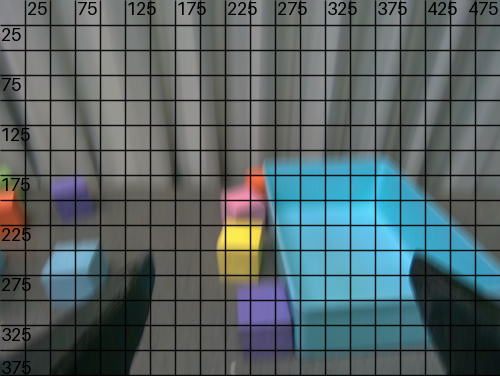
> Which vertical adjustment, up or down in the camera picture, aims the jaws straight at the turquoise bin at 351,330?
down
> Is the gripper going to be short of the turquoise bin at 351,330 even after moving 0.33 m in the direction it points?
no
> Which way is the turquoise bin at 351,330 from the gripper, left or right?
right
